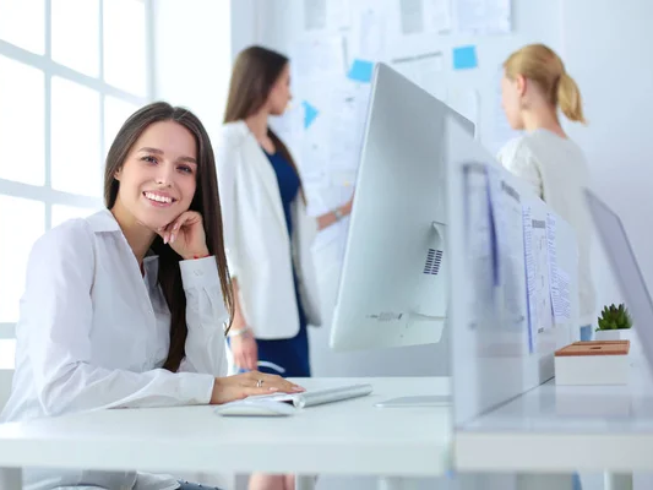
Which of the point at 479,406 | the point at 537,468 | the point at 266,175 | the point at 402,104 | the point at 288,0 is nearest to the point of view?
the point at 537,468

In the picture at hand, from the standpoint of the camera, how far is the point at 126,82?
358cm

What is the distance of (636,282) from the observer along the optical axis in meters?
0.96

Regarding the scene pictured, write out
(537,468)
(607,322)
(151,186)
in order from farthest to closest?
(607,322)
(151,186)
(537,468)

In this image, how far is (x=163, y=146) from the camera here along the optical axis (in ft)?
6.05

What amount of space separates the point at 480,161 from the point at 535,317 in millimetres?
453

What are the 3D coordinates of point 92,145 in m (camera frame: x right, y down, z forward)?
(-0.84, -0.36, 3.23)

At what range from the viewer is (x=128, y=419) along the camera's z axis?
3.78 feet

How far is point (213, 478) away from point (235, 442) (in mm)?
2505

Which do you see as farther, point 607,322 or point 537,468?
point 607,322

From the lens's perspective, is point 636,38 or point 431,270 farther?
point 636,38

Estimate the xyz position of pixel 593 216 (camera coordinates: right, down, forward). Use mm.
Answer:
(275, -30, 941)

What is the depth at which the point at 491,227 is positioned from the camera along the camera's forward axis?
997 millimetres

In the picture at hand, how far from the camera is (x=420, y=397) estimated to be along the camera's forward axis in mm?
1310

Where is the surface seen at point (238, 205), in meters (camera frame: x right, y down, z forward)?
(-0.31, -0.14, 3.15)

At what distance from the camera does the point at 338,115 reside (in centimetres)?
390

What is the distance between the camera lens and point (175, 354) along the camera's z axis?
1797 mm

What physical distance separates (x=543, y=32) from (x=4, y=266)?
2.27m

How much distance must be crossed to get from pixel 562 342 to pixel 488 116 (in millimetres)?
1931

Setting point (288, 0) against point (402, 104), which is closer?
point (402, 104)

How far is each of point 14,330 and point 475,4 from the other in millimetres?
2257

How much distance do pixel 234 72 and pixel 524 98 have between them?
1.02 m

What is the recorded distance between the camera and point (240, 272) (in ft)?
10.4
